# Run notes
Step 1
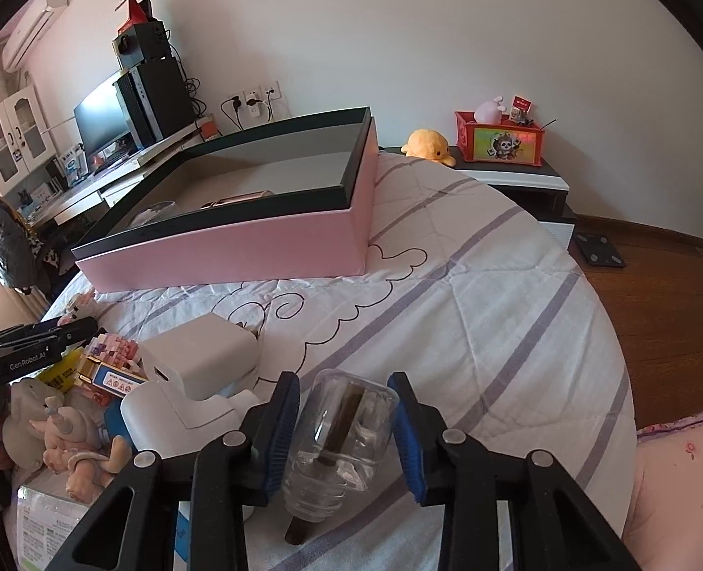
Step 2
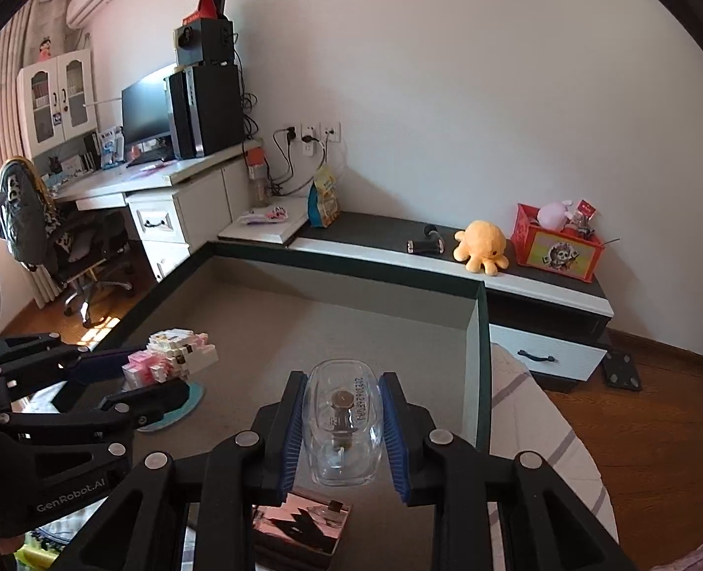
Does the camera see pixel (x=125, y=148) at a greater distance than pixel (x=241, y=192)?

Yep.

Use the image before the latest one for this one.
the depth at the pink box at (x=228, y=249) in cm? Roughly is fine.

18 cm.

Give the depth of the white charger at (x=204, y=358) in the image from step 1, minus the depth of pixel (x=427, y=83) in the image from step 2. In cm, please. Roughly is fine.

-78 cm.

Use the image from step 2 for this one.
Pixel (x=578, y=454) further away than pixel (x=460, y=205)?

Nope.

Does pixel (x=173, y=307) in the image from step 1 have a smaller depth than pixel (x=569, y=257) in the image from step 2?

Yep.

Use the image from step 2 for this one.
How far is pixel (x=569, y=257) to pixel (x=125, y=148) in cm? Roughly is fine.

238 cm.

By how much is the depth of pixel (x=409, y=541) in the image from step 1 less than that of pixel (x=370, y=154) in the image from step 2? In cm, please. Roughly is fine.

105 cm.

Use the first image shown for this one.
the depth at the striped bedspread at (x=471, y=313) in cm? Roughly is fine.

15 cm.

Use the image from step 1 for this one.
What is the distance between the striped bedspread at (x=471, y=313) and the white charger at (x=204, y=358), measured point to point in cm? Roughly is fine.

13 cm.

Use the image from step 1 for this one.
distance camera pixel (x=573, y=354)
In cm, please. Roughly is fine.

12 cm.

